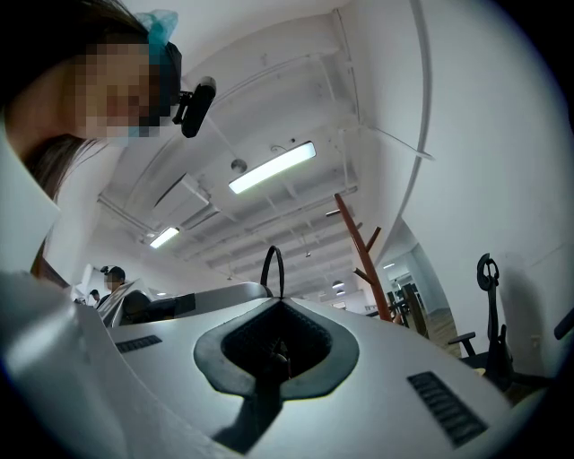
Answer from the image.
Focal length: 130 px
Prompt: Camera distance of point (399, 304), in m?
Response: around 1.839m

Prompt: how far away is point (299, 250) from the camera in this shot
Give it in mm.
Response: around 4908mm

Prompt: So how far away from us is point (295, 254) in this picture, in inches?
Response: around 195.7in

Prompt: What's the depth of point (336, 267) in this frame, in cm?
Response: around 541.2cm

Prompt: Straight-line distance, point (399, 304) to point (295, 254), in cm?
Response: around 358.8cm

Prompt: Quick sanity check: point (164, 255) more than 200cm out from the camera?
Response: yep

